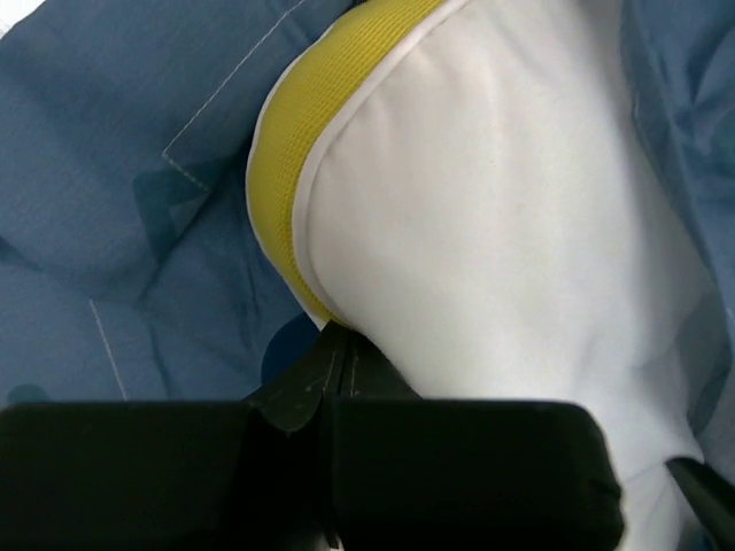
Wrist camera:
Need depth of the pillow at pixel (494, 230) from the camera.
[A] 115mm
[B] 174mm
A
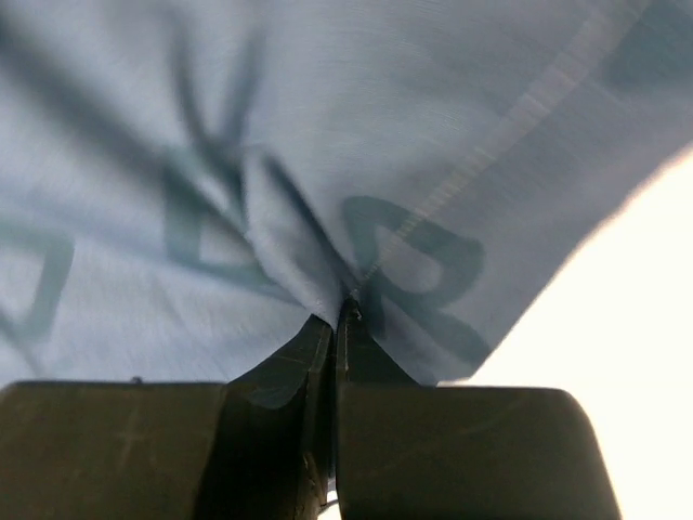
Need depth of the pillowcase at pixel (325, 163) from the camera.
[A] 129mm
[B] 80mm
A
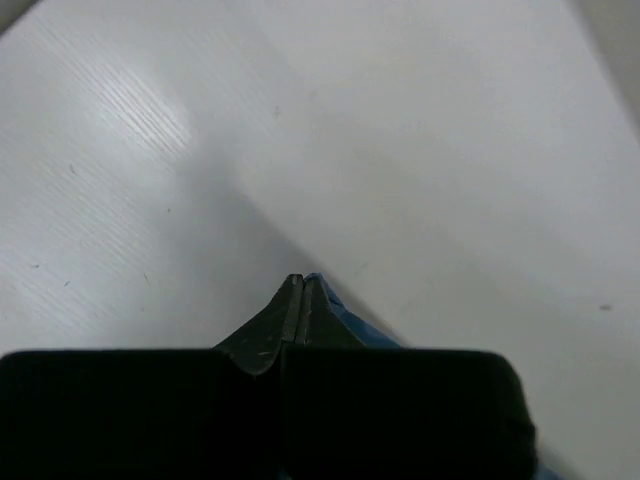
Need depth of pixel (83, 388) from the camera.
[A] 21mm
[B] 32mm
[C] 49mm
B
